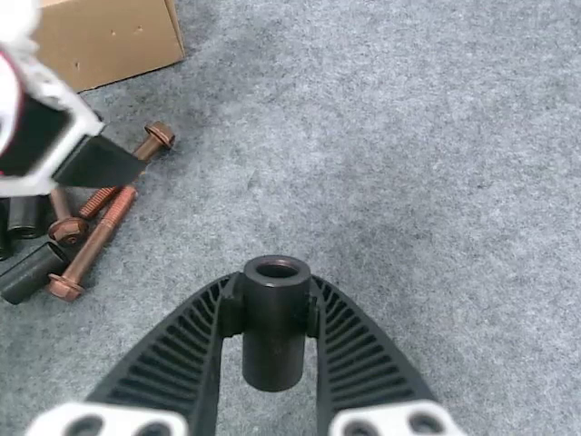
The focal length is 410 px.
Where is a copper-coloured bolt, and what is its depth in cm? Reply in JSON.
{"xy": [64, 286], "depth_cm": 22.1}
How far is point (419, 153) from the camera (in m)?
0.273
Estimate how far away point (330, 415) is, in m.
0.079
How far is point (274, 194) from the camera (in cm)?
26.0
